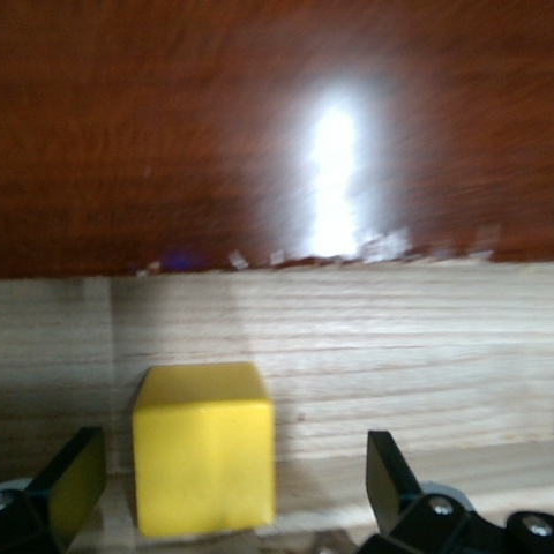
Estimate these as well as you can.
Does the end effector need a leftward or rightward shift to align with the yellow block at pixel 204,449? Answer in a sentence. Answer skip if you can't see it.

Pretty sure it's left.

